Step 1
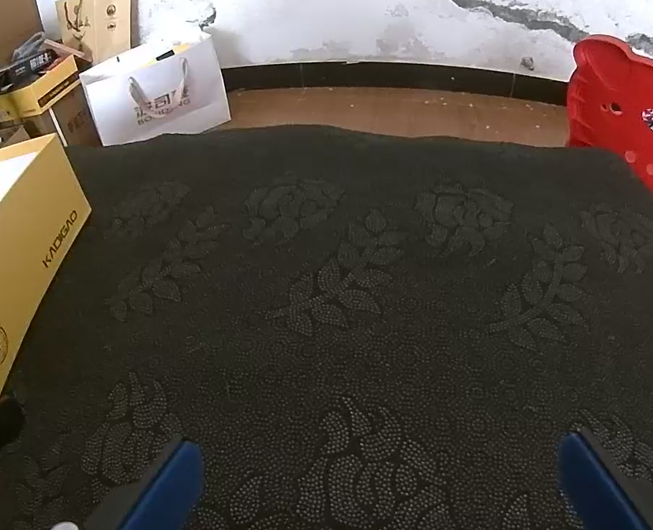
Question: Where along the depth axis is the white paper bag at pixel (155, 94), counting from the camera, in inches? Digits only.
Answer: 48.7

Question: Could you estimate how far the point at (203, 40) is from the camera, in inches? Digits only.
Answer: 48.1

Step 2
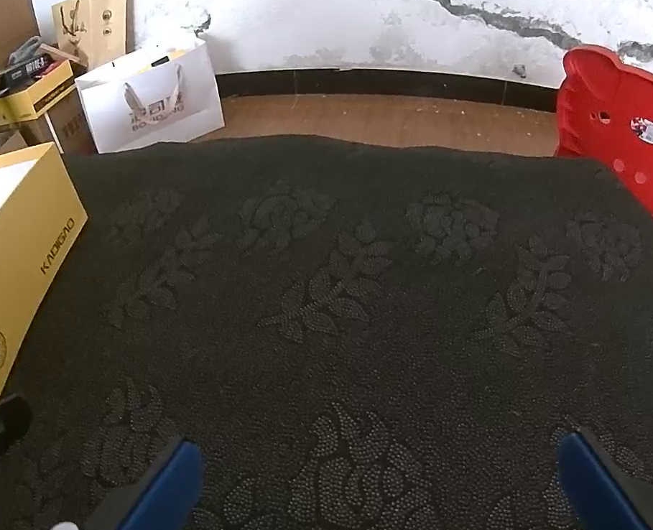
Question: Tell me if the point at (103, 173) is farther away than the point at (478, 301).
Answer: Yep.

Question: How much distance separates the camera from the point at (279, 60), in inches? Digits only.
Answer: 61.6

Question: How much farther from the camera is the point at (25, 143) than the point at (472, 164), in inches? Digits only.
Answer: 27.8

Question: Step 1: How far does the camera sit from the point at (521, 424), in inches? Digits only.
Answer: 10.0

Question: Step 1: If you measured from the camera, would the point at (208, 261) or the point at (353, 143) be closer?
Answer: point at (208, 261)

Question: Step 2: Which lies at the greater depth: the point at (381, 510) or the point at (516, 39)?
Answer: point at (516, 39)

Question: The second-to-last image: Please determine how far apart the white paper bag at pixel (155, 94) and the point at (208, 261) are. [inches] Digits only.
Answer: 43.3

